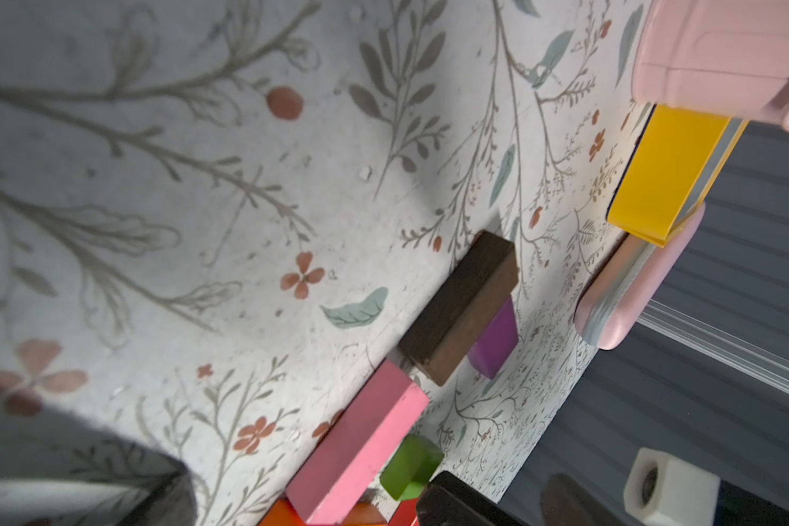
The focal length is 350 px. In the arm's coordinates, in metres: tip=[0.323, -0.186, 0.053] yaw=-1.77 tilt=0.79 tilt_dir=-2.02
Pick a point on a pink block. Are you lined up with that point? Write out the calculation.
Pink block: pixel (359, 440)
Spot straight below the gripper: (295, 407)
Gap right in the picture ≈ 0.016 m
Gap up in the picture ≈ -0.021 m
Picture right, in the arm's axes = (cos(yaw), sin(yaw)) = (cos(-1.77), sin(-1.77)) = (-0.198, -0.980)
Picture up, in the arm's axes = (-sin(yaw), cos(yaw)) = (0.980, -0.198)
Move = gap right · picture right + gap up · picture up = 0.016 · (-0.198, -0.980) + (-0.021) · (0.980, -0.198) = (-0.024, -0.012) m
Target = tip + move = (0.323, -0.186) + (-0.024, -0.012) = (0.299, -0.198) m
Distance to move = √((-0.024)² + (-0.012)²) = 0.027 m
Lined up (within 0.02 m)? 0.027 ≥ 0.02, so no
